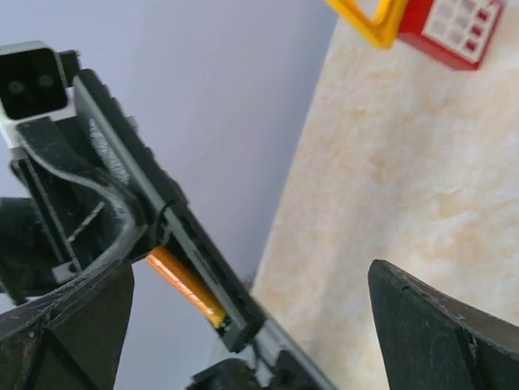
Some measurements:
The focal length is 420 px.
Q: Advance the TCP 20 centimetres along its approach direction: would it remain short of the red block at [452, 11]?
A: Yes.
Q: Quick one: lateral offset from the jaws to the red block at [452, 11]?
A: Around 0.179 metres right.
